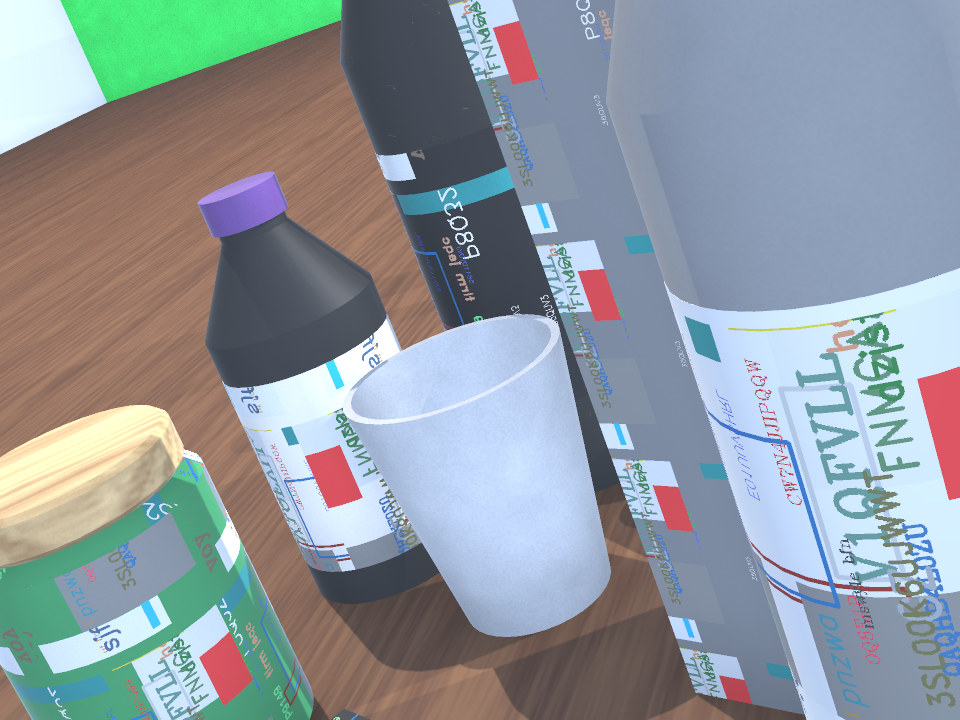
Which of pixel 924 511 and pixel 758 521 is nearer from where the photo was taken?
pixel 924 511

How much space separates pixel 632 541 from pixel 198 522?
160 mm

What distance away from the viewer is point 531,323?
446 mm

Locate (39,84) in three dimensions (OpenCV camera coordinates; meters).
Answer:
(-1.330, -0.832, 3.921)

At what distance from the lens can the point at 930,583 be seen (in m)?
0.23

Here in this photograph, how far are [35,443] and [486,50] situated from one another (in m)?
0.21

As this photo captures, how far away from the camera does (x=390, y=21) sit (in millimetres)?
456

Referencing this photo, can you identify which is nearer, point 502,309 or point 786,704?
point 786,704

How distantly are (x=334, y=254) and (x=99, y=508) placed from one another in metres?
0.15

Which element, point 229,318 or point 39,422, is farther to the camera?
point 39,422

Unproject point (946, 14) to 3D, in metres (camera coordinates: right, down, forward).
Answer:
(0.069, -0.051, 0.192)

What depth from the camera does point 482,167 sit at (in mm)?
467

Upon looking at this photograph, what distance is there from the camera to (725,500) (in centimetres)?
33.0

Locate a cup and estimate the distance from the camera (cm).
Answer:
[490, 469], 40.5 cm

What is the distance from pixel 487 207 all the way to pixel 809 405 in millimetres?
267

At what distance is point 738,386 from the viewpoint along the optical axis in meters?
0.23

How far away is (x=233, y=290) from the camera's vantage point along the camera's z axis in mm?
466

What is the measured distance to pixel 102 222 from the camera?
170.1 cm
